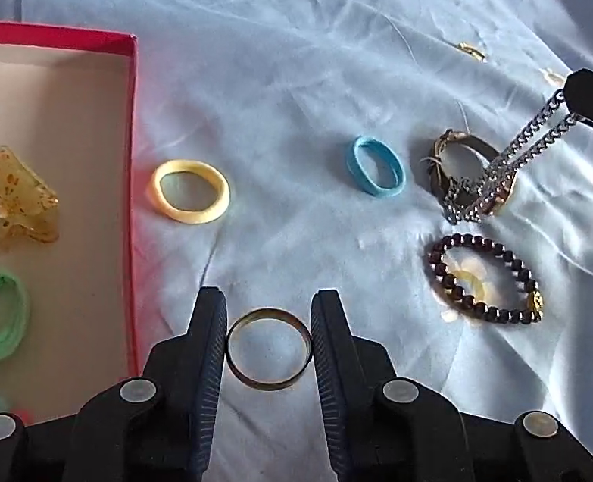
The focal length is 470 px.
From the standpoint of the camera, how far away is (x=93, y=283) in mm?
183

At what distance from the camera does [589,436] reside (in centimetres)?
19.2

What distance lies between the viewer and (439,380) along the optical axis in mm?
200

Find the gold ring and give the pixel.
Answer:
(269,352)

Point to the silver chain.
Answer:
(524, 148)

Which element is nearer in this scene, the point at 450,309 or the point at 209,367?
the point at 209,367

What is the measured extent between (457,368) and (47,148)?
0.748ft

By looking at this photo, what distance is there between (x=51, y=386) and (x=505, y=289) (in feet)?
0.766

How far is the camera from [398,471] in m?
0.071

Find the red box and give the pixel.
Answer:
(120, 171)

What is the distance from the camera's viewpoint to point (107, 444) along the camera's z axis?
65 mm

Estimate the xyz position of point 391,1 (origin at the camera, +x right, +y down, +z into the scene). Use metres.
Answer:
(0.092, -0.220, 0.390)

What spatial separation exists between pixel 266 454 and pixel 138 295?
0.083 metres

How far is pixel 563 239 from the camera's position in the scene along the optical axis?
0.285 meters

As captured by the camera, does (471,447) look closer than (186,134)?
Yes

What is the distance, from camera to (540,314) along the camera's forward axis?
23.6 cm

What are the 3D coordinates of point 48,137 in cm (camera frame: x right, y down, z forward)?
(-12.8, -5.1, 21.2)

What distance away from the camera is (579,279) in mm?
266

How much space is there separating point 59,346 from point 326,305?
113mm

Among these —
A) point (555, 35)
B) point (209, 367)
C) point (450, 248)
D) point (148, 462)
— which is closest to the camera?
point (148, 462)
